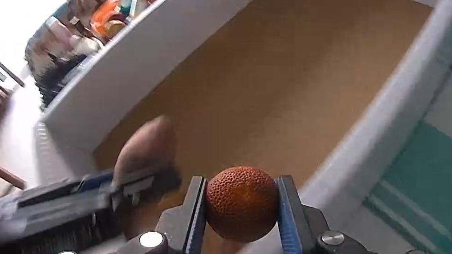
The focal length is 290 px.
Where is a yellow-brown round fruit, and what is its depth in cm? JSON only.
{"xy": [241, 198], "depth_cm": 10.3}
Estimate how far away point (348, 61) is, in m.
0.294
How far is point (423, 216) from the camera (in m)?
0.186
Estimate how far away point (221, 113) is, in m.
0.319
